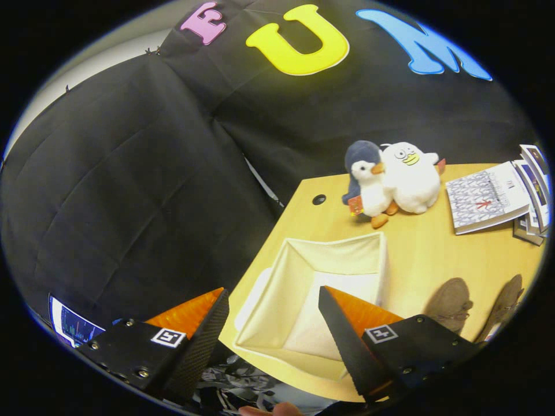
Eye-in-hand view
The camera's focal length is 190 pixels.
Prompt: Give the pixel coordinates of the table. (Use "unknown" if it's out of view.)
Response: [418, 254]

